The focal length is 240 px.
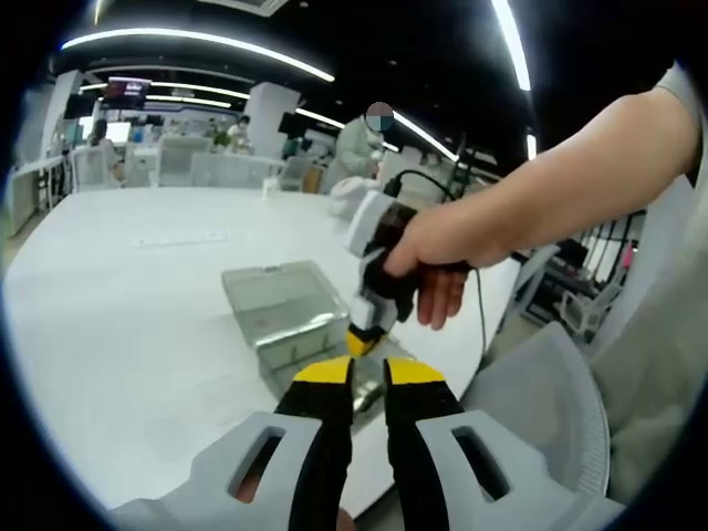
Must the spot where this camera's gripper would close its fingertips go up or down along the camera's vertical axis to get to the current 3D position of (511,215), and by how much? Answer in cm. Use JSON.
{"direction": "up", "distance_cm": 8.2}

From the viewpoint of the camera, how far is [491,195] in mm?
156

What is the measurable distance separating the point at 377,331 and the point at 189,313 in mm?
274

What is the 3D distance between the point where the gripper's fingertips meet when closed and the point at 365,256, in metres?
0.106

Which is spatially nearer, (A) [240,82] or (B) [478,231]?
(B) [478,231]

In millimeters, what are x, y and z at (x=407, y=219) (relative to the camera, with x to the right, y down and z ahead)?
(43, -36, 227)

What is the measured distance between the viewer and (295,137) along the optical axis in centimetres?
354.6

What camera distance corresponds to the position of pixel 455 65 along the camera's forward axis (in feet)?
7.729

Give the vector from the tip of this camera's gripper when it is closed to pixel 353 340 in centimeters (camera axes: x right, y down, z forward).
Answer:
(-0.9, 3.9, 11.7)

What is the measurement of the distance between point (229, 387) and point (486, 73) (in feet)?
12.710

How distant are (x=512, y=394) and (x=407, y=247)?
250 mm

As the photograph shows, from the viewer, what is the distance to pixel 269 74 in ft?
11.787

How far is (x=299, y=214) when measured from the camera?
0.896 metres

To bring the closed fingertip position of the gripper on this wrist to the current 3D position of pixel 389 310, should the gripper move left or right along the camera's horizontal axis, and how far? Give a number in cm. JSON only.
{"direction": "right", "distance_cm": 2.7}

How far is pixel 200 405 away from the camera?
0.533ft

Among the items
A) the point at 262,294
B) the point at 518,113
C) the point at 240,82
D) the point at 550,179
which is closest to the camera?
the point at 550,179

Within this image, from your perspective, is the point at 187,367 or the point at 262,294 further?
the point at 262,294

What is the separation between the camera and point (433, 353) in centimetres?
36.7

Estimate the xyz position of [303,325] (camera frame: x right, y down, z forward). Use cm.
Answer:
(-8.0, 9.1, 29.4)

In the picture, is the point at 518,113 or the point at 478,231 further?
the point at 518,113

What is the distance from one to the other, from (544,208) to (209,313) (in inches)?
16.39

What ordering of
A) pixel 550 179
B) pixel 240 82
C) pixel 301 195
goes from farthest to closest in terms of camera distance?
1. pixel 240 82
2. pixel 301 195
3. pixel 550 179

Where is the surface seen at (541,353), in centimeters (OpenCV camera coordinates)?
(24.6, 13.5, 23.7)

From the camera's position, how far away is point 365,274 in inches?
8.24

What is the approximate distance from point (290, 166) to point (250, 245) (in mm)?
2627

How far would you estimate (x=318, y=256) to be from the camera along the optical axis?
1.953ft

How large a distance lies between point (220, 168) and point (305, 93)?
183.98 inches
